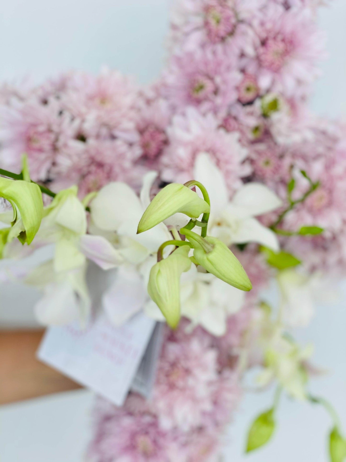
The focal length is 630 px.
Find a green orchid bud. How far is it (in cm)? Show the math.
Position in the image: (169, 284)
Endpoints: (167, 323), (179, 247)
Size in the image = √((179 - 167)² + (323 - 247)²) = 77 px
Real size ≈ 2.8 cm
Depth = focal length × real size / size in the image = 630 × 2.8 / 77 = 22.9 cm
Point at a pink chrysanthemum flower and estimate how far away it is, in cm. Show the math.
Position in the image: (185, 384)
Endpoints: (178, 427), (194, 336)
Size in the image = √((194 - 178)² + (427 - 336)²) = 92 px
Real size ≈ 6.3 cm
Depth = focal length × real size / size in the image = 630 × 6.3 / 92 = 43.1 cm
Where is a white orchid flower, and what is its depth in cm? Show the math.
Position in the image: (130, 245)
Endpoints: (124, 184), (128, 318)
Size in the image = √((128 - 124)² + (318 - 184)²) = 134 px
Real size ≈ 6.5 cm
Depth = focal length × real size / size in the image = 630 × 6.5 / 134 = 30.6 cm
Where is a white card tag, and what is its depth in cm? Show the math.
Position in the image: (99, 353)
Endpoints: (37, 355), (143, 352)
Size in the image = √((143 - 37)² + (355 - 352)²) = 106 px
Real size ≈ 6.8 cm
Depth = focal length × real size / size in the image = 630 × 6.8 / 106 = 40.4 cm
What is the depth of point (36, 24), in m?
0.505
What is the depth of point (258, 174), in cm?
40.7
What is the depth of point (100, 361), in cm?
40.2
